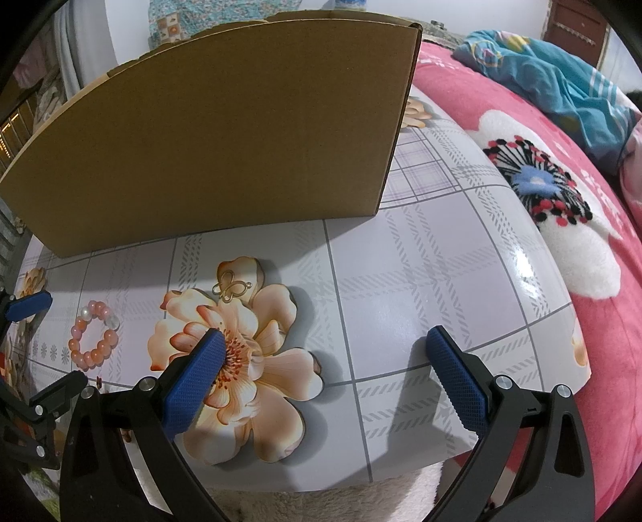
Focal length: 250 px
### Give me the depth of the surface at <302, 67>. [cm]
Looks like 6.5 cm.

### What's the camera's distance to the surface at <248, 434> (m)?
0.089 m from the camera.

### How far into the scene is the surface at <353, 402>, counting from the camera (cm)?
9.9 cm, roughly.

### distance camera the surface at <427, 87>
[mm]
I'd estimate 251 mm.

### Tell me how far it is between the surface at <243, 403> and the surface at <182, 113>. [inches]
Estimated: 5.0 in.

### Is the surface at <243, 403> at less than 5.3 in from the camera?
yes

